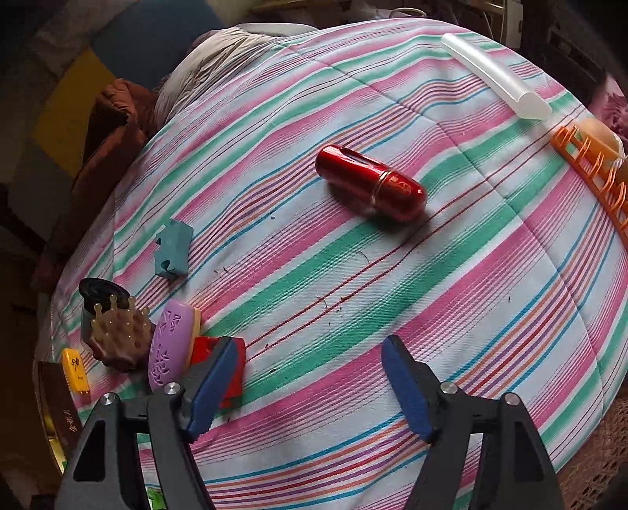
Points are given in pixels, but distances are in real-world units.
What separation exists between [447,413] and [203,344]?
0.134 meters

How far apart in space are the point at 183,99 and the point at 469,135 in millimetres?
474

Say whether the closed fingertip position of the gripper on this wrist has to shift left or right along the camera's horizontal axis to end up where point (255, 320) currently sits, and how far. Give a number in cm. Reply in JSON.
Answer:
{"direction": "left", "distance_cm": 3.3}

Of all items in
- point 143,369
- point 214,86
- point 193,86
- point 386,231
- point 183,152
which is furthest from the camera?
point 193,86

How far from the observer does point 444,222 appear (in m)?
0.122

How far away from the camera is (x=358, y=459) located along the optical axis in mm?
101

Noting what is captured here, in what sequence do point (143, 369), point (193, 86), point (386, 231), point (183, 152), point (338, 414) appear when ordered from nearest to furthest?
point (338, 414) → point (386, 231) → point (143, 369) → point (183, 152) → point (193, 86)

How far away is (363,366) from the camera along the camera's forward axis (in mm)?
117

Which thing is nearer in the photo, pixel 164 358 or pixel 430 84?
pixel 164 358

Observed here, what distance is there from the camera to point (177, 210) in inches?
7.81

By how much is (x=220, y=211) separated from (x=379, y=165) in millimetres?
124

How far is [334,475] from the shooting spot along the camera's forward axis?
0.331 ft

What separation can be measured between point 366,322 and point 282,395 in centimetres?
6.3

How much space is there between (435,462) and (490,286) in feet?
0.328

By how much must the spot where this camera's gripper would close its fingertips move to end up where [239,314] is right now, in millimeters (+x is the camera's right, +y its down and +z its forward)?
(-45, -11, 19)

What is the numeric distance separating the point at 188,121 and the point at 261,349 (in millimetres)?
306

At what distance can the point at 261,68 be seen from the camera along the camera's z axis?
0.230m

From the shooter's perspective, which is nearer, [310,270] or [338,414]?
[338,414]

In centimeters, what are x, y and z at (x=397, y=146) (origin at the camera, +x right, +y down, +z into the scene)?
(6.3, -9.0, 14.5)

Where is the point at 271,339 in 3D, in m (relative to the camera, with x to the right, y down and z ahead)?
(-0.022, 0.038, 0.137)

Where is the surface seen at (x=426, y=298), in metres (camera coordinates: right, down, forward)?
(0.062, 0.013, 0.116)

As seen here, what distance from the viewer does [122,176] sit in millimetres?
267

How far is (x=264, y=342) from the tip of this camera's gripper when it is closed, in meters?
0.029

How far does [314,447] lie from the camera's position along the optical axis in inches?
4.33

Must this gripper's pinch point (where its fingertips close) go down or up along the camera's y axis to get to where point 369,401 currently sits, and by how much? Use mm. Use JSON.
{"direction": "down", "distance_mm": 30}

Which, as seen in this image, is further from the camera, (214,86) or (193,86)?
(193,86)

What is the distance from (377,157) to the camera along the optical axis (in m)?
0.148
